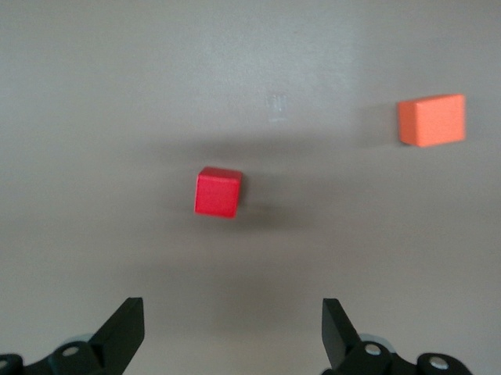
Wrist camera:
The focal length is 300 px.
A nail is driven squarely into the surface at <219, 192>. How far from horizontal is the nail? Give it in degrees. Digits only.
86
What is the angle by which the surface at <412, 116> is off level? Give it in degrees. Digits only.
85
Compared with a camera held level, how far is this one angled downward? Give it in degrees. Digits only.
74
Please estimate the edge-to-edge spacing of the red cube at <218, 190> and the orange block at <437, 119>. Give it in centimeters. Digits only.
19.6
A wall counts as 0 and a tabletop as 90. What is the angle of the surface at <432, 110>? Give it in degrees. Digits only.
88
